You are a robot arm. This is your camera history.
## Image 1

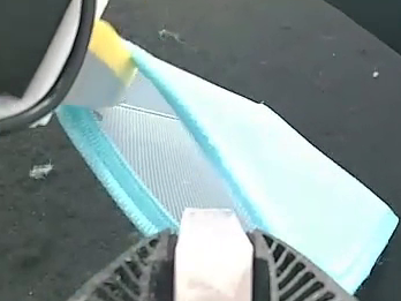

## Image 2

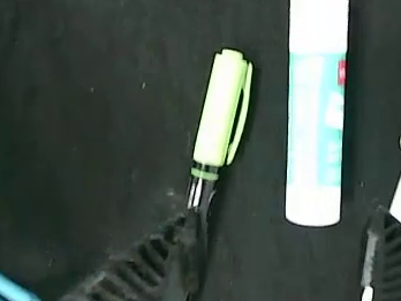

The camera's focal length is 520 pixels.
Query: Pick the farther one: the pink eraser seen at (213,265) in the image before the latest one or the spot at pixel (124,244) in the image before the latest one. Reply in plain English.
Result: It would be the spot at pixel (124,244) in the image before the latest one.
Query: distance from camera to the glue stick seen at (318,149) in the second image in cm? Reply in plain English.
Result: About 18.1cm.
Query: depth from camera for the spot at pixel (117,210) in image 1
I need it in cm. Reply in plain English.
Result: Close to 29.6cm.
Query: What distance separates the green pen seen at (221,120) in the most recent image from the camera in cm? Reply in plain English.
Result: About 18.9cm from the camera.
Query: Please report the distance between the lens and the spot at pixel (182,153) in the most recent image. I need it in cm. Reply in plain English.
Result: The spot at pixel (182,153) in the most recent image sits about 20.7cm away.
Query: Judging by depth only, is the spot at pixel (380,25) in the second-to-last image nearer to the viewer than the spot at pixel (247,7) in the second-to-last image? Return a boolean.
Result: false
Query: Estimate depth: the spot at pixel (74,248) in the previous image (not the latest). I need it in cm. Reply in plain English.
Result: About 27.5cm from the camera.
